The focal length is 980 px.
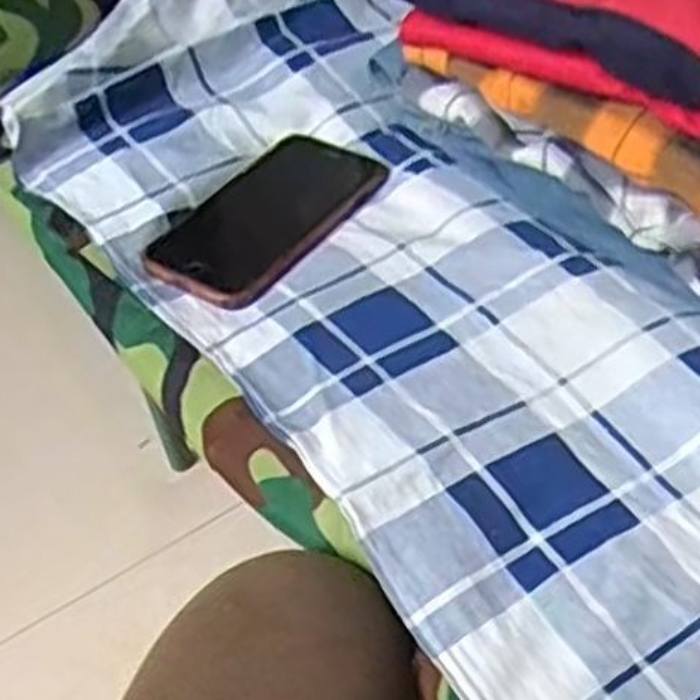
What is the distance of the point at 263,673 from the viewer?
387mm

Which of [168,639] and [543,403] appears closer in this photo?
[168,639]

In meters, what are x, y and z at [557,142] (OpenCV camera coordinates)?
(0.125, -0.121, 0.606)

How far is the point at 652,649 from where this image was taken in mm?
399

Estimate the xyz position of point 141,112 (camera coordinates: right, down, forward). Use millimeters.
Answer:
(-152, -169, 765)

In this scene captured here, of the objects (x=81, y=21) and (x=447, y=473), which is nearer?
(x=447, y=473)

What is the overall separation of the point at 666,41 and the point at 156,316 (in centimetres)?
32.3

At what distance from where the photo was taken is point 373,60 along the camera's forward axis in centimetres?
75.9

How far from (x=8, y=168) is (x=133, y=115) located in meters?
0.101

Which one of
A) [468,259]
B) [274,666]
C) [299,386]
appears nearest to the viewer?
[274,666]

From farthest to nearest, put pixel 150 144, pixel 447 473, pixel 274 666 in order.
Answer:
pixel 150 144 > pixel 447 473 > pixel 274 666

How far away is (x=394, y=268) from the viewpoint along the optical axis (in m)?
0.609

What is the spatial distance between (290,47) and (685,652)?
0.556m

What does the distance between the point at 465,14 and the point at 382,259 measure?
155 mm

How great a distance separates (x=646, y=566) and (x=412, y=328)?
7.84 inches

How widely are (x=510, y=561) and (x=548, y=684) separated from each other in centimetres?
6.2

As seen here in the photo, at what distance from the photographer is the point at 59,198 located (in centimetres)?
70.7

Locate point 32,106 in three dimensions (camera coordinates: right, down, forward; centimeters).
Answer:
(-21.6, -16.1, 71.7)

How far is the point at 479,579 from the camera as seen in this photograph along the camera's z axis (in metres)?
0.430

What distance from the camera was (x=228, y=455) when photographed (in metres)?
0.526

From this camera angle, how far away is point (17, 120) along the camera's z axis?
2.351 feet

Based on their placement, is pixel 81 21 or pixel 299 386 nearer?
pixel 299 386

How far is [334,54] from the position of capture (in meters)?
0.771
